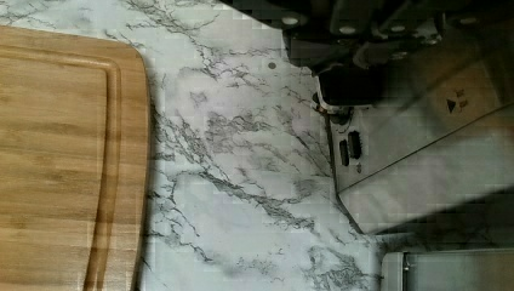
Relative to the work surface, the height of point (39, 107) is 2 cm.
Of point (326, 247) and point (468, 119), point (326, 247) is lower.
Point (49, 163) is 2 cm above the work surface.
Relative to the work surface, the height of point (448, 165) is 13 cm.
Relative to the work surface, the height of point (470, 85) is 15 cm.
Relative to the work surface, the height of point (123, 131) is 2 cm.
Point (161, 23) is 0 cm above the work surface.
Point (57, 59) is 2 cm above the work surface.
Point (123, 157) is 2 cm above the work surface.
